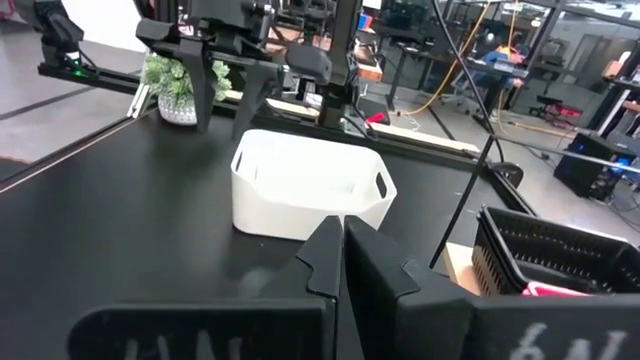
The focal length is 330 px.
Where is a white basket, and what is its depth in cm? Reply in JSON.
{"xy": [305, 179], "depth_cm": 50.7}
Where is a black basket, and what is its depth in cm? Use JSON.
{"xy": [530, 249], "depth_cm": 34.8}
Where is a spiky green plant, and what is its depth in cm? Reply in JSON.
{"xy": [165, 76], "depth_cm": 59.9}
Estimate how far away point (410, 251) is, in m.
0.44
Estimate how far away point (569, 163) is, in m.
3.25
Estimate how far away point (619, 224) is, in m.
2.59
